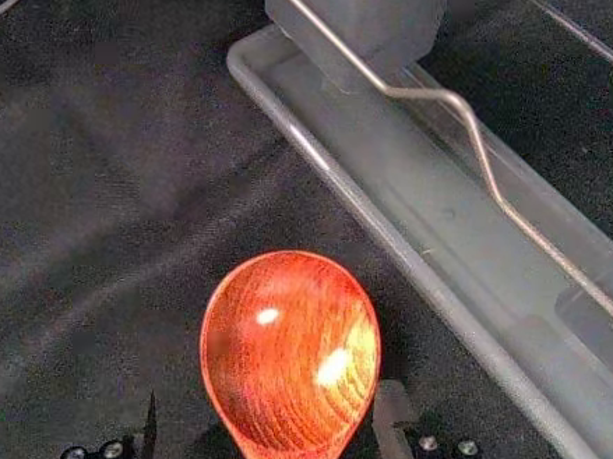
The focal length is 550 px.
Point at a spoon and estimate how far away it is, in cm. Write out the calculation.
Location: (289, 331)
Opposite edges: (204, 382), (374, 382)
Size in the image = 374 - 204 = 170 px
Actual size ≈ 5.6 cm
Depth = focal length · actual size / size in the image = 550 · 5.6 / 170 = 18.1 cm
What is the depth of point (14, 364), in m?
0.213
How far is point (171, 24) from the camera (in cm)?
28.6
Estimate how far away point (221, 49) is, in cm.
27.6
